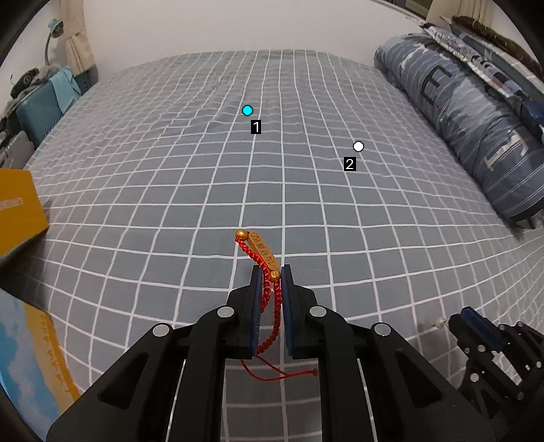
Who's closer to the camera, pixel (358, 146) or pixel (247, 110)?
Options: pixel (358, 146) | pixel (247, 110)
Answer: pixel (358, 146)
